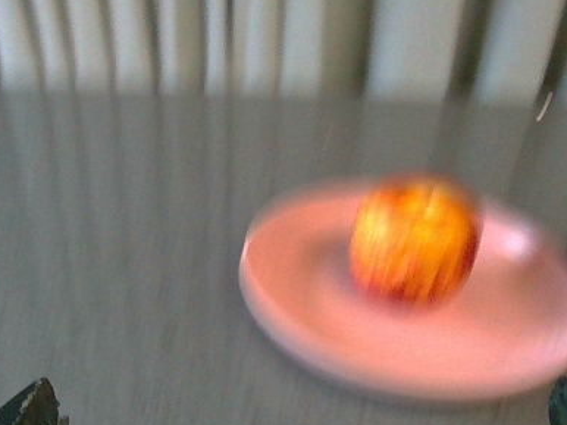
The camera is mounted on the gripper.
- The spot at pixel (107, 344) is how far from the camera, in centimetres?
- 30.5 cm
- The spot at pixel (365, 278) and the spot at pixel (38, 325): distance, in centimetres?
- 18.4 cm
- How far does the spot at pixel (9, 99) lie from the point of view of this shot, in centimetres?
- 63.3 cm
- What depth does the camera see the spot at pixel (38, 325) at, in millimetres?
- 315 mm
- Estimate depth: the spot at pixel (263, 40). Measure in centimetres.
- 68.8 cm
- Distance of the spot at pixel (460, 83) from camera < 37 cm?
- No
